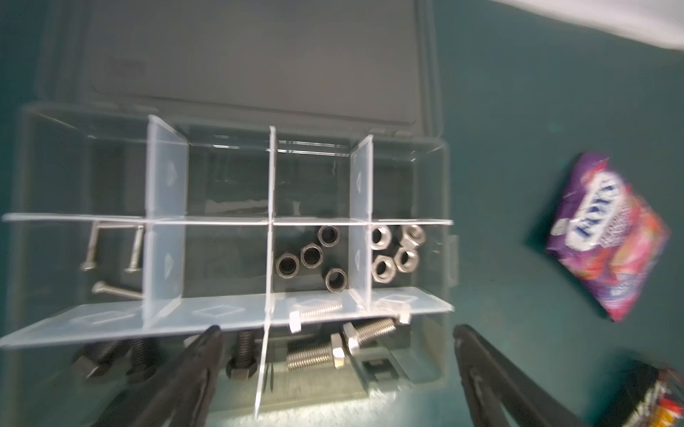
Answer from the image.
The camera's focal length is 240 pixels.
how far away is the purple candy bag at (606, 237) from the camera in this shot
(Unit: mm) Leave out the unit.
267

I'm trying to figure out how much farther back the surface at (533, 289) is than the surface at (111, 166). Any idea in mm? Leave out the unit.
88

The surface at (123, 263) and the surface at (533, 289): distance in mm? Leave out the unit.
413

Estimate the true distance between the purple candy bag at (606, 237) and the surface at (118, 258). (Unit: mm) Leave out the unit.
482

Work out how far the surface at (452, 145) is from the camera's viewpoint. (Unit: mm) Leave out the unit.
261

